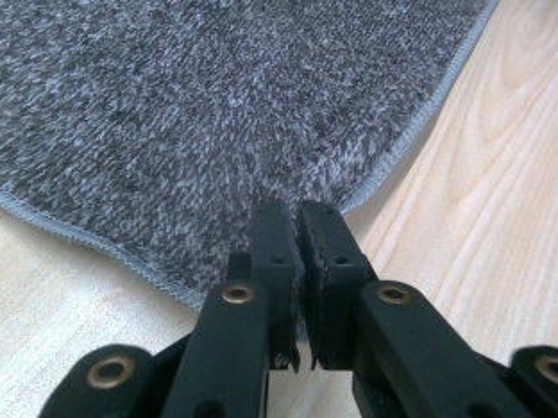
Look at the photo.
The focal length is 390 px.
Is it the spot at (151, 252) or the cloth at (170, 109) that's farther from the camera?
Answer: the cloth at (170, 109)
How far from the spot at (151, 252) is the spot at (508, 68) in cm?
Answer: ~20.4 cm
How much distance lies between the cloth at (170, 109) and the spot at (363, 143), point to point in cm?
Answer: ~7.4 cm
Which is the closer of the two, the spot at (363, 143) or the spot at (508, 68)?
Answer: the spot at (363, 143)
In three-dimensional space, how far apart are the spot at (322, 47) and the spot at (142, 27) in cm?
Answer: ~8.1 cm
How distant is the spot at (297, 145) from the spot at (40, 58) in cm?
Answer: ~10.5 cm
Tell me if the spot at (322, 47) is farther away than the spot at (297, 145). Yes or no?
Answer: yes
